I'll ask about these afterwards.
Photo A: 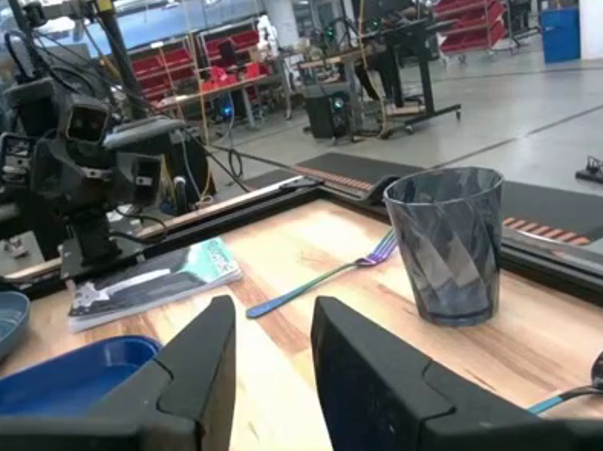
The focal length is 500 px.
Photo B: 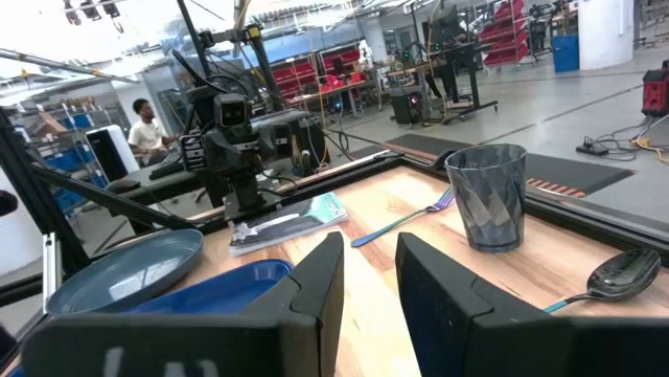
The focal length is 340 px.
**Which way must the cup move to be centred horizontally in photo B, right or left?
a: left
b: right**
a

